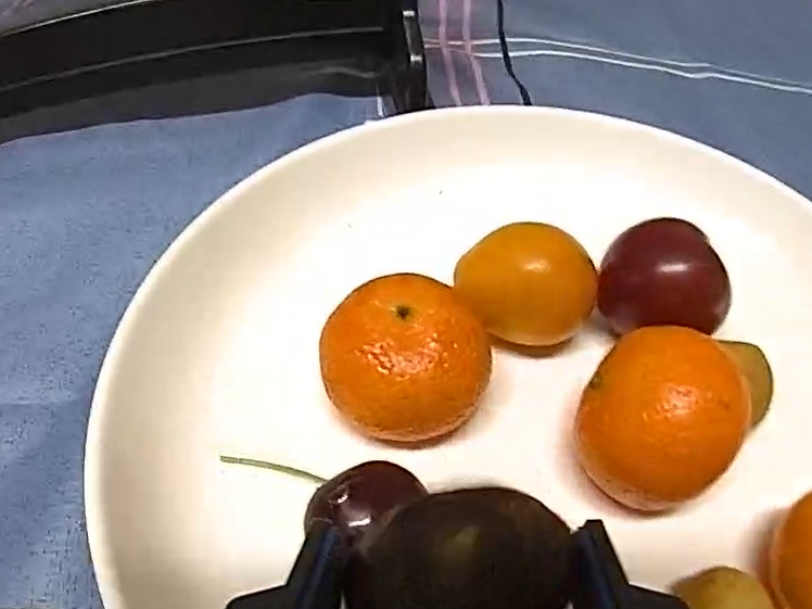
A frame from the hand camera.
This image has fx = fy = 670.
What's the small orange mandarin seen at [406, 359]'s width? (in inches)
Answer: approximately 1.6 in
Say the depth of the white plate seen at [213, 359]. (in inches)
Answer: approximately 7.0 in
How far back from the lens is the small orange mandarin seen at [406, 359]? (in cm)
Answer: approximately 15.8 cm
